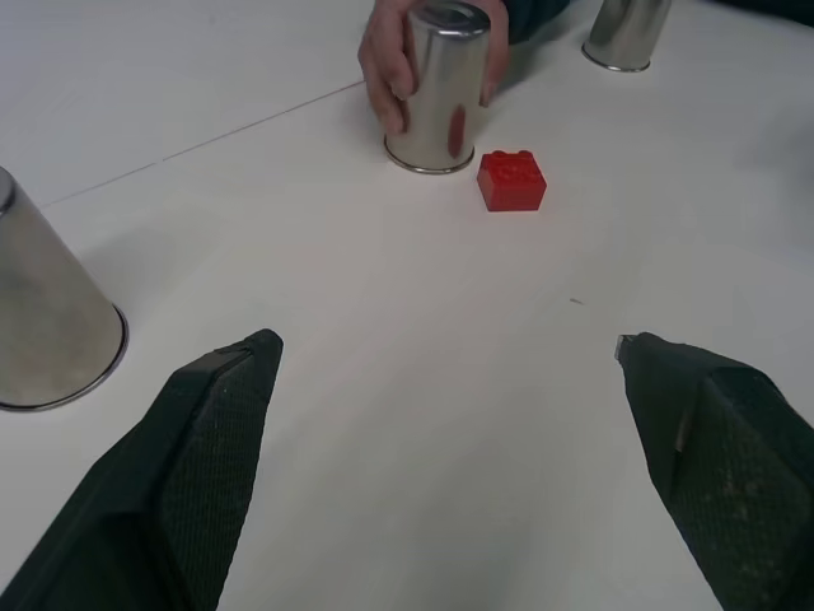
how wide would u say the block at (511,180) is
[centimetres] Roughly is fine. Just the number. 4
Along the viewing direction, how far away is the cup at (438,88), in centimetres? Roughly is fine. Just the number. 29
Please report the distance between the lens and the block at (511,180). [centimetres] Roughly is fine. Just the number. 29
